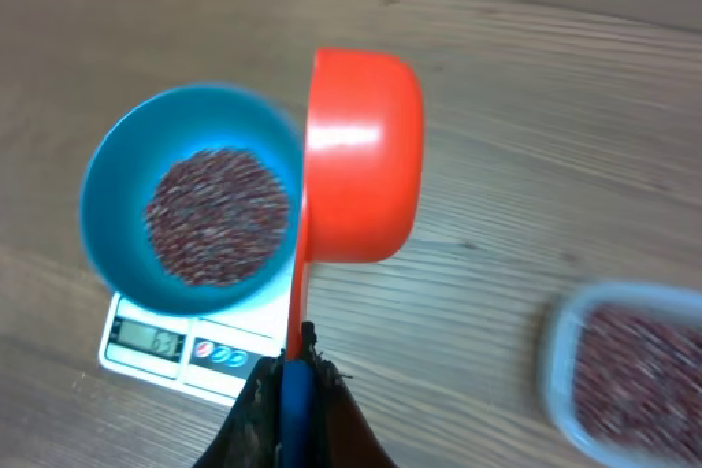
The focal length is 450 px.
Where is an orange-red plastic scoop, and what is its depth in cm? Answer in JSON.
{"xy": [364, 123], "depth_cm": 10.5}
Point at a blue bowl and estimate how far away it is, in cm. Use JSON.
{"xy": [204, 117], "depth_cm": 35.2}
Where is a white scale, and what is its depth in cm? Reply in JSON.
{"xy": [189, 353], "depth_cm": 36.6}
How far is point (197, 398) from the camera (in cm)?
37.4
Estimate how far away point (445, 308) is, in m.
0.37
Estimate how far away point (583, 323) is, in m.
0.31
